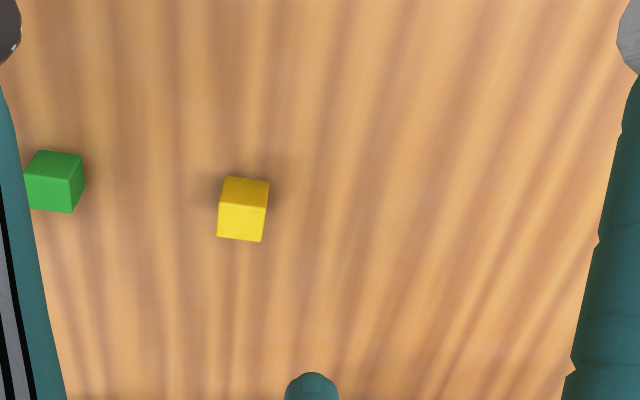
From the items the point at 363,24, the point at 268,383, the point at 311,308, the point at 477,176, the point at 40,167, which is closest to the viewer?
the point at 363,24

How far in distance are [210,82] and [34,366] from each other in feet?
1.04

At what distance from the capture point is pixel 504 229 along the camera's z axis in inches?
16.53

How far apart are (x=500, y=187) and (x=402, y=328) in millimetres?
157

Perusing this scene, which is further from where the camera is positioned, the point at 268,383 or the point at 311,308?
the point at 268,383

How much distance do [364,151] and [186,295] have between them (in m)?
0.19

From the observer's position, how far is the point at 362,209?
0.41 m

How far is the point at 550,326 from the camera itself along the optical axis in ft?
1.60

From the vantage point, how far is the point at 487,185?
395mm

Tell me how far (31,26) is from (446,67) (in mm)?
233

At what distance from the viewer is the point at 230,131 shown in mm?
370

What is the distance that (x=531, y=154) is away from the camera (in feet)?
1.25

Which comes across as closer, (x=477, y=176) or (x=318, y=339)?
(x=477, y=176)

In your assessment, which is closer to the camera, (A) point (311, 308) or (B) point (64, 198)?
(B) point (64, 198)

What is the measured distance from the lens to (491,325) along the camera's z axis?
19.15 inches

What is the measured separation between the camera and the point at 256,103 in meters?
0.36

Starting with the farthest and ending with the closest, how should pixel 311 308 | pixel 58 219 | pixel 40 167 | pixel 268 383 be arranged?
pixel 268 383
pixel 311 308
pixel 58 219
pixel 40 167

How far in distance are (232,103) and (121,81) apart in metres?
0.07

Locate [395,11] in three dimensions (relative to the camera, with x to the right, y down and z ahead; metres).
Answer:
(0.041, -0.102, 0.321)

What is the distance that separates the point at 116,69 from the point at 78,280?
0.622 feet

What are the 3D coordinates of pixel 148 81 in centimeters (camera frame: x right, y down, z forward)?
(-10.1, -7.0, 34.8)

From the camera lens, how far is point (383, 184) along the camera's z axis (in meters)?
0.40

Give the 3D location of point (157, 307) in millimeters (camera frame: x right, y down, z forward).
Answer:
(-130, 86, 475)
